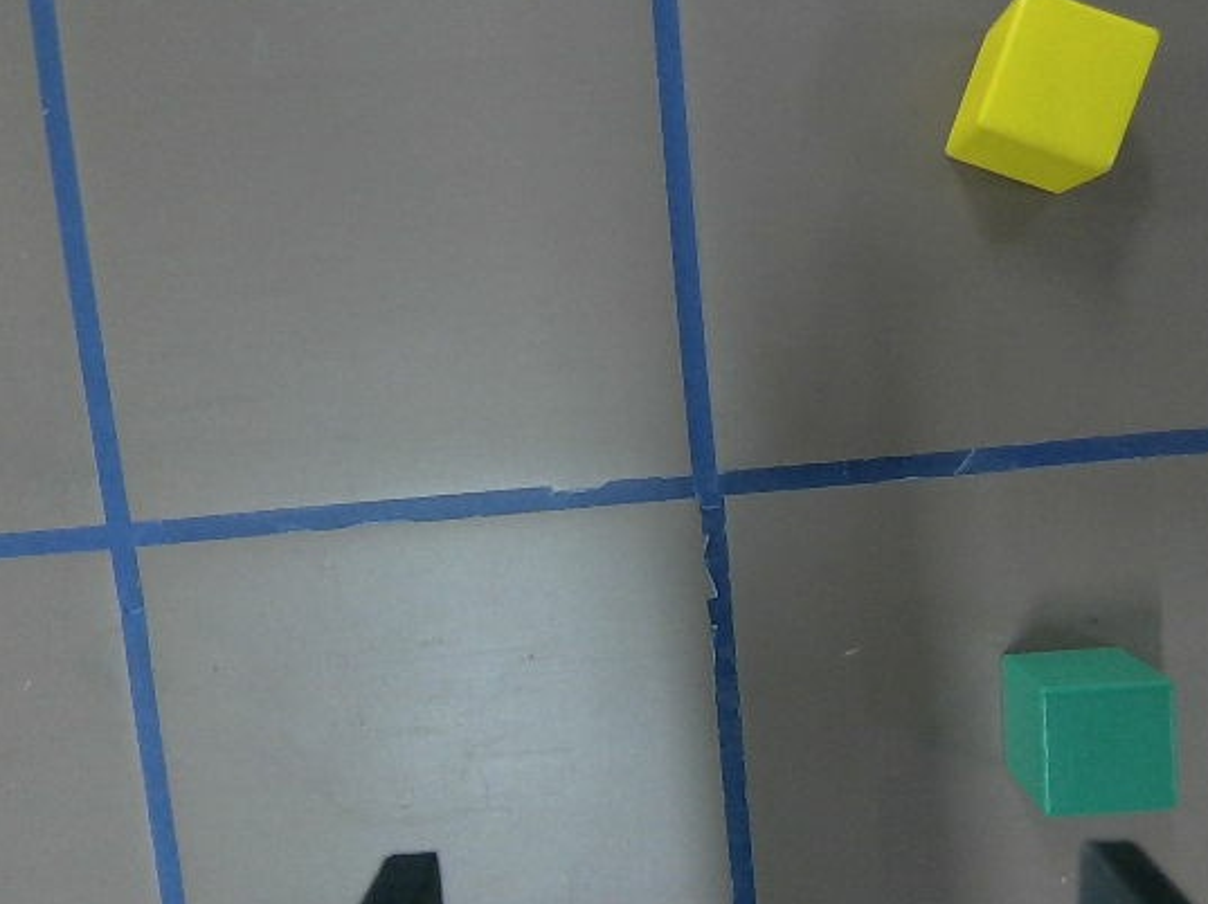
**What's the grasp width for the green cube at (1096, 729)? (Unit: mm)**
63 millimeters

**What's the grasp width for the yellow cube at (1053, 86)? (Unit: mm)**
58 millimeters

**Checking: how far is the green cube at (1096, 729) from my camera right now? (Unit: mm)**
375 millimeters

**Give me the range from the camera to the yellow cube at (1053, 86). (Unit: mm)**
352 millimeters

